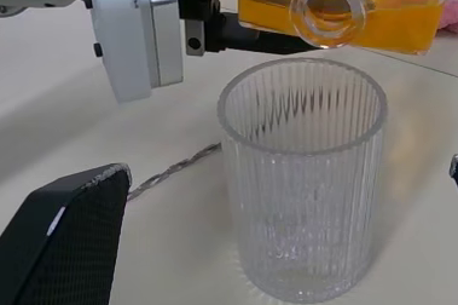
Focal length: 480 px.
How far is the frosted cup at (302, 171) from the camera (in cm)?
22.4
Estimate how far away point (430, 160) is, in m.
0.29
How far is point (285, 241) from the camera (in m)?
0.20
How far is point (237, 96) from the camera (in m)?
0.20
